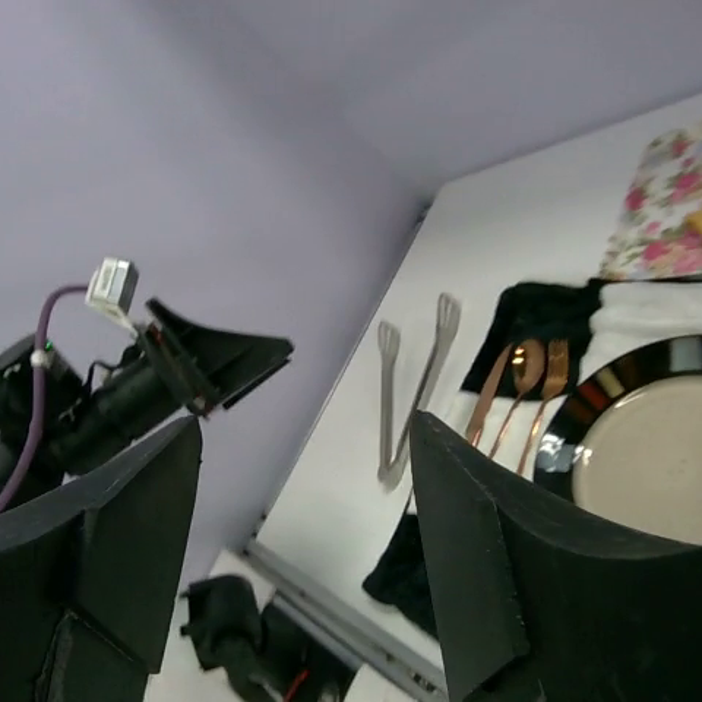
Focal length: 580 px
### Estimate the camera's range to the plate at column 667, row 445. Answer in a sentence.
The plate at column 667, row 445 is at a depth of 17.6 inches.

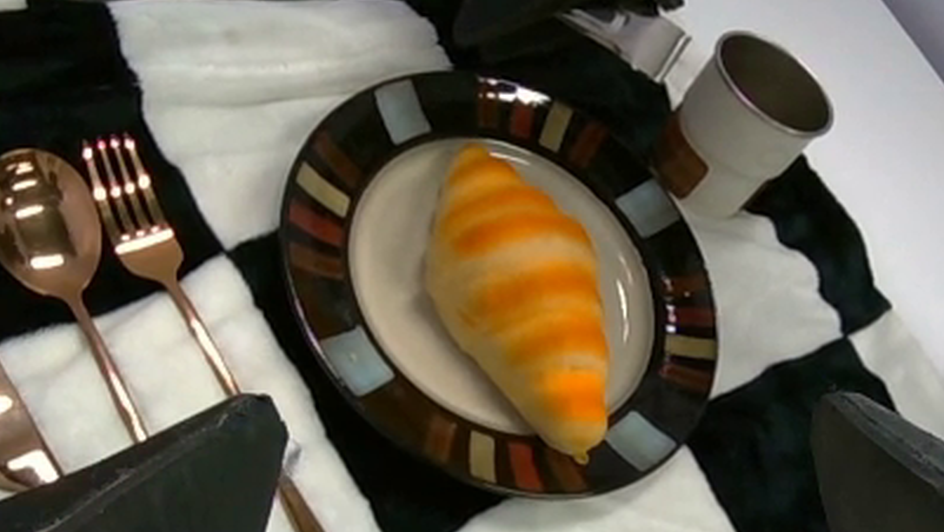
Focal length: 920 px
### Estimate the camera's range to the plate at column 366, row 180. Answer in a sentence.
The plate at column 366, row 180 is at a depth of 16.4 inches.

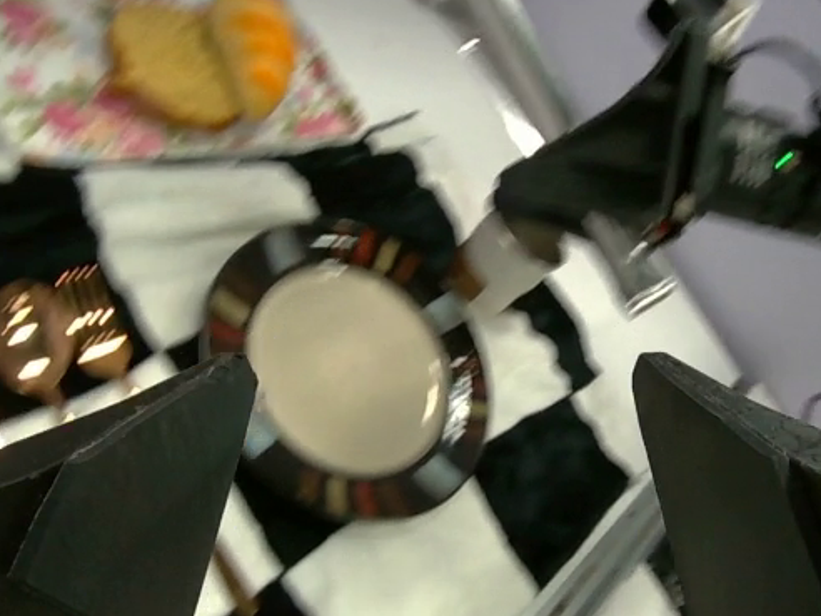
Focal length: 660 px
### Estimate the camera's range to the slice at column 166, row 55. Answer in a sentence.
The slice at column 166, row 55 is at a depth of 18.9 inches.

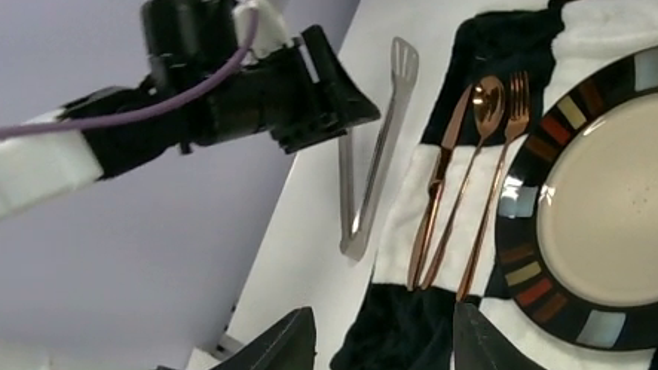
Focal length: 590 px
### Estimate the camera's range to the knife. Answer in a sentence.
The knife is at a depth of 22.2 inches.

